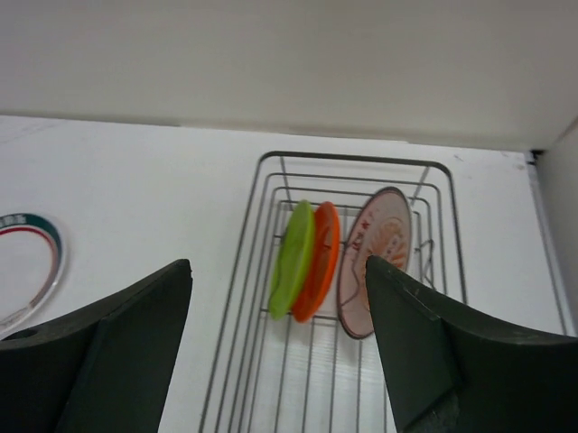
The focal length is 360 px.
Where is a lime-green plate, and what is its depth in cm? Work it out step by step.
Position in the image: (295, 252)
Edge pixels: (275, 319), (311, 206)
Span in the image = √((311 - 275)² + (319 - 206)²) = 119 px
Actual span ≈ 13.8 cm
Distance from the camera = focal length · actual span / span in the image = 360 · 13.8 / 119 = 41.7 cm
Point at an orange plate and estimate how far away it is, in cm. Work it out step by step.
Position in the image: (326, 247)
Edge pixels: (306, 320), (333, 205)
Span in the image = √((333 - 306)² + (320 - 205)²) = 118 px
Actual span ≈ 13.2 cm
Distance from the camera = focal length · actual span / span in the image = 360 · 13.2 / 118 = 40.3 cm
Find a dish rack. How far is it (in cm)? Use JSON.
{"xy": [285, 374], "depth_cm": 44.1}
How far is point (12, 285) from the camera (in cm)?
51.8
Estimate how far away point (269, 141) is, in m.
0.639
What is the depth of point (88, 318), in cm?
8.5
